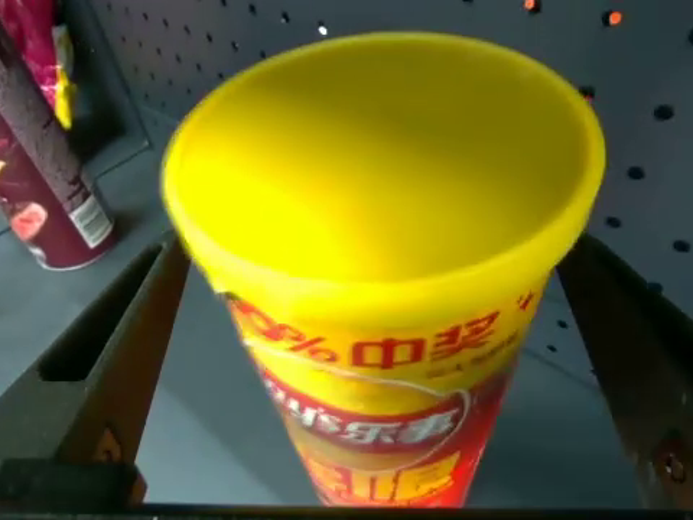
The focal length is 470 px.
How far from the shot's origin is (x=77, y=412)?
7.1 centimetres

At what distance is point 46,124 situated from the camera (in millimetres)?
286

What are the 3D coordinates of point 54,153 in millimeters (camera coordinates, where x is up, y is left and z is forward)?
(67, 184, 293)

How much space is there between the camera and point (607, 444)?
0.788 ft

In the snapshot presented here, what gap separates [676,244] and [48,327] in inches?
13.97

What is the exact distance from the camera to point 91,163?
0.435 metres

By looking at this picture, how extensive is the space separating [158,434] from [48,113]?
206 mm

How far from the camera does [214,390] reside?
0.887 ft

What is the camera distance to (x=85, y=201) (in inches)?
12.74

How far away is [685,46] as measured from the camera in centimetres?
15.4

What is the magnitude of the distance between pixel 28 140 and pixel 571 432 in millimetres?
344

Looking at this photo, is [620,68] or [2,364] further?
[2,364]

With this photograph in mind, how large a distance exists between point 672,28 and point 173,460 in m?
0.279

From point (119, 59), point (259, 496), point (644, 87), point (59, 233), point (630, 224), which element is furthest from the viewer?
point (119, 59)

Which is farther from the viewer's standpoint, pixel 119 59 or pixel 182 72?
pixel 119 59

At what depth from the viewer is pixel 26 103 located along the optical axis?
10.60 inches

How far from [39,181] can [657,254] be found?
13.23 inches

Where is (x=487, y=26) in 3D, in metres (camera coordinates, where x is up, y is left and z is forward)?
(0.094, -0.057, 0.191)

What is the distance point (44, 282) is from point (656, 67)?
379mm

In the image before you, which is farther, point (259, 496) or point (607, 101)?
point (259, 496)

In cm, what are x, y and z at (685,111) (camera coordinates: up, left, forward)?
(5.1, -11.6, 16.4)

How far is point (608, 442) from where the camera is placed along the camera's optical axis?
9.47 inches

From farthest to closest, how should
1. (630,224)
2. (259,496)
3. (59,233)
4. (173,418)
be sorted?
(59,233)
(173,418)
(259,496)
(630,224)
